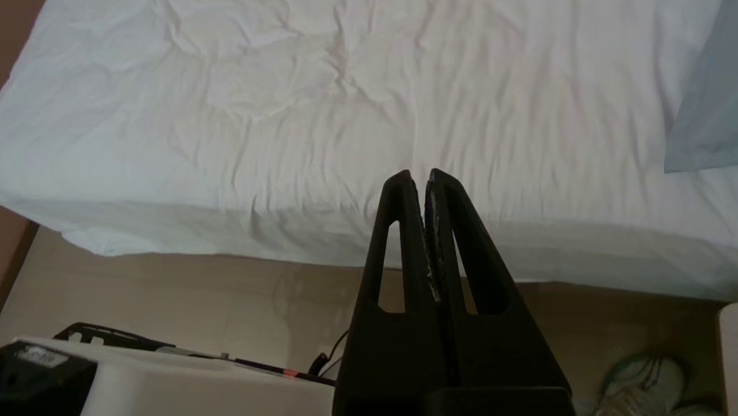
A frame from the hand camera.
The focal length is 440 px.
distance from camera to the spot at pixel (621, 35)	48.8cm.
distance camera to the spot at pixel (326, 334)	130.2cm.
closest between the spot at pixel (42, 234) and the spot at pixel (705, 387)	The spot at pixel (705, 387).
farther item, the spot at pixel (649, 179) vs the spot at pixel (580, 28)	The spot at pixel (580, 28).
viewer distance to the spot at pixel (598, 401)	86.6cm.
